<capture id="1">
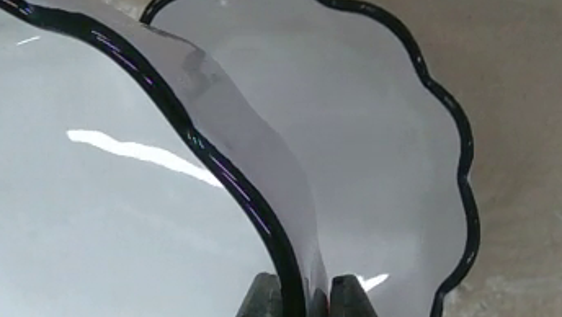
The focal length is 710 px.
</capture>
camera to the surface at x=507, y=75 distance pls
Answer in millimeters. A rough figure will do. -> 242 millimeters.
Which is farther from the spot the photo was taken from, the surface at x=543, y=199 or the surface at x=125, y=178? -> The surface at x=543, y=199.
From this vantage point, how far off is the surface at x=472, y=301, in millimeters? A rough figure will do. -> 256 millimeters.
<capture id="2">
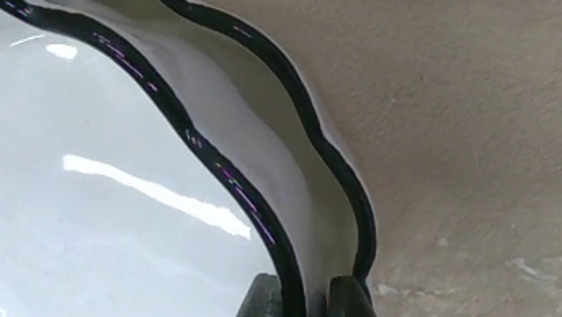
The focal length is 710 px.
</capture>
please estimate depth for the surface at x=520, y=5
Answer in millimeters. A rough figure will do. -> 166 millimeters.
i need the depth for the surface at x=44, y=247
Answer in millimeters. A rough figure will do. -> 170 millimeters.
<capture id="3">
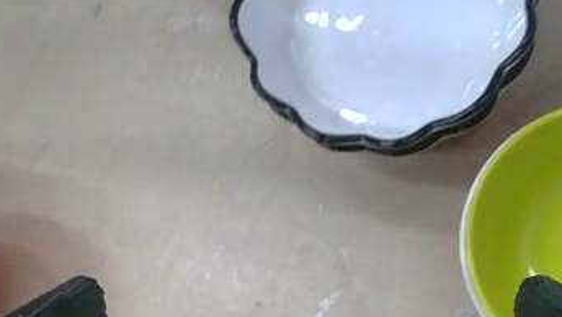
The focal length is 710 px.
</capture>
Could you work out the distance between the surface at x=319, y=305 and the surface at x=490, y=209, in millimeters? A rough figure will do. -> 109 millimeters.
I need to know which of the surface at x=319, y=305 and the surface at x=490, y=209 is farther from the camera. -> The surface at x=319, y=305.
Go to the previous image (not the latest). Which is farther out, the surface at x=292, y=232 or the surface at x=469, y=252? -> The surface at x=469, y=252.
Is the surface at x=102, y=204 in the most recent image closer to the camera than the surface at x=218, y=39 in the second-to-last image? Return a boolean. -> False
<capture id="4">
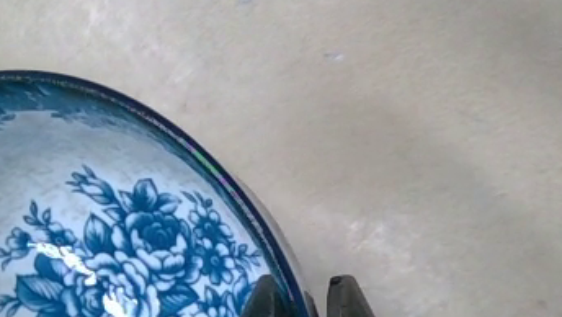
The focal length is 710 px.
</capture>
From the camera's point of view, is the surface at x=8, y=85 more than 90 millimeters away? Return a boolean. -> True
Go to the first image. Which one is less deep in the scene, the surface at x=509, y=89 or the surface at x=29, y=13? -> The surface at x=29, y=13.
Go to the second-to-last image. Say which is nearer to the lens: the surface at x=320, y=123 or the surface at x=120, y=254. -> The surface at x=320, y=123.
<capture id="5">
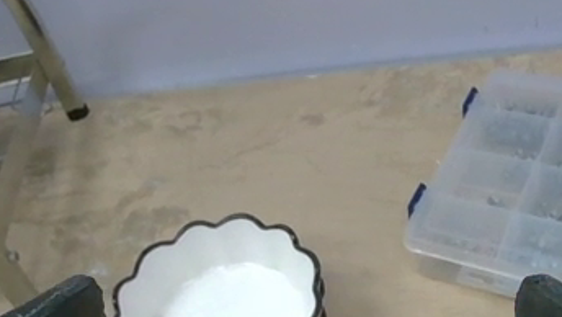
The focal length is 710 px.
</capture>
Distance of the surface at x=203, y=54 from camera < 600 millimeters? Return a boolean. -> False
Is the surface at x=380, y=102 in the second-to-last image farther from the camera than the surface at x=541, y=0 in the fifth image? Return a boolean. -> False
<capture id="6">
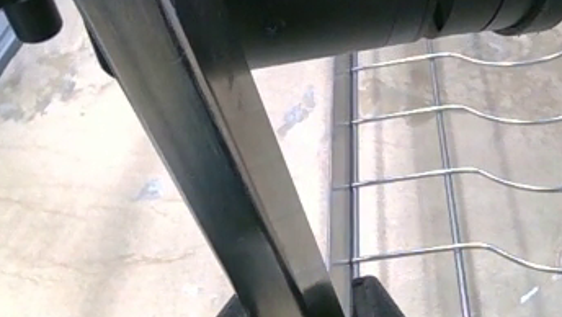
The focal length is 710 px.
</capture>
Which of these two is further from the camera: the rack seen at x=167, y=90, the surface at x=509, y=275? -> The surface at x=509, y=275.
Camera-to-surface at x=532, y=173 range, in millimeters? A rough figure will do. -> 317 millimeters.
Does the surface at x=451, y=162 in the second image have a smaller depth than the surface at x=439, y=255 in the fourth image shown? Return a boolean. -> True
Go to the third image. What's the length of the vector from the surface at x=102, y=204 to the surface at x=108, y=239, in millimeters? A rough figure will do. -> 21 millimeters.
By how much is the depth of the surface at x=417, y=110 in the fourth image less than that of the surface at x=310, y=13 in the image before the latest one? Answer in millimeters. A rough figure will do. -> 471 millimeters.
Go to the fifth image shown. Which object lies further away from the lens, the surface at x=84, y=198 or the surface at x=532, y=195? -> The surface at x=84, y=198.
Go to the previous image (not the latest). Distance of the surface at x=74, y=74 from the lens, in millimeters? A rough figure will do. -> 804 millimeters.
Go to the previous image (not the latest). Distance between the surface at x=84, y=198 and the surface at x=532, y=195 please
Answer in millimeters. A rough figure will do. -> 395 millimeters.
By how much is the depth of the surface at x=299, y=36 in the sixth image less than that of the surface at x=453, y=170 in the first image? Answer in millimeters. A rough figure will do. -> 100 millimeters.
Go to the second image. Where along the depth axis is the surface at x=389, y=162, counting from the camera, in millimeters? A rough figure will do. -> 184 millimeters.
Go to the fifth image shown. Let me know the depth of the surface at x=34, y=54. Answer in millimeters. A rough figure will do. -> 713 millimeters.
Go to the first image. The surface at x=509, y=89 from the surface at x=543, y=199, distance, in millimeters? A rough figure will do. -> 41 millimeters.
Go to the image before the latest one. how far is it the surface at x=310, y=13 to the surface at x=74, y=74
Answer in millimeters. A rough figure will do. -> 276 millimeters.
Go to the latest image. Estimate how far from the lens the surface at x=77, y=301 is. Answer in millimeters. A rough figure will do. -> 351 millimeters.
